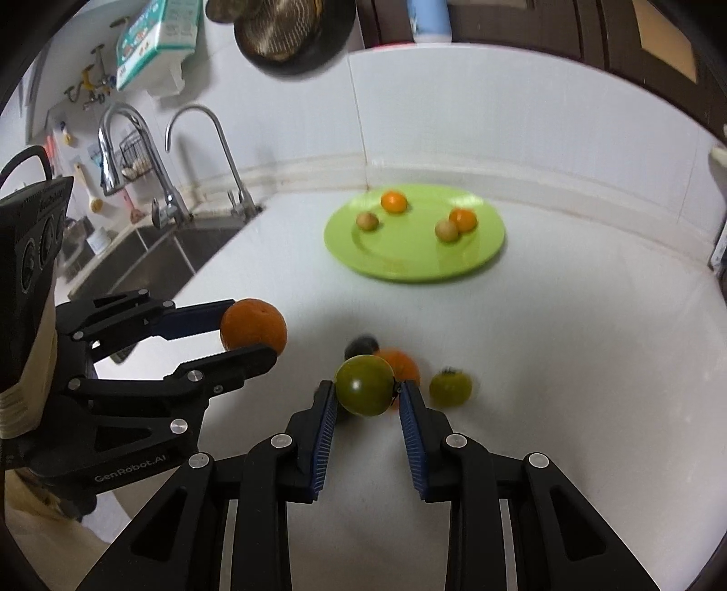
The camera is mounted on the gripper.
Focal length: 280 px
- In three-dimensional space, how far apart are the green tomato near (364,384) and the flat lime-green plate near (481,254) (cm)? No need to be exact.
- About 21 cm apart.
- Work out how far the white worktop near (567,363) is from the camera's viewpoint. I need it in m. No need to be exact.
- Close to 0.18 m.
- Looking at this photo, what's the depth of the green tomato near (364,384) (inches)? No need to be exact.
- About 4 in from the camera.
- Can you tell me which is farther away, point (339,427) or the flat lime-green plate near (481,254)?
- The flat lime-green plate near (481,254).
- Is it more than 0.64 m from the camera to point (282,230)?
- No.
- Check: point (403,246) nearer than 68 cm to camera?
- Yes.
